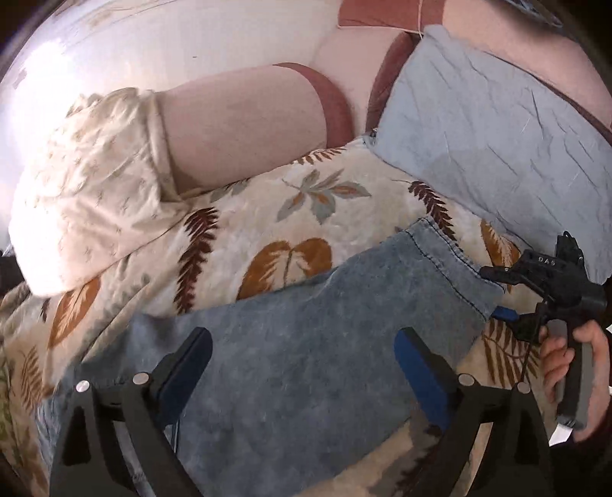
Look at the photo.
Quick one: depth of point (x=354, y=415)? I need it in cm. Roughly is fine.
16 cm
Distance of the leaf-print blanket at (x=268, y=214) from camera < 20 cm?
Nope
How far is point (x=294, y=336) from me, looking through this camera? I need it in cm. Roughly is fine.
21 cm
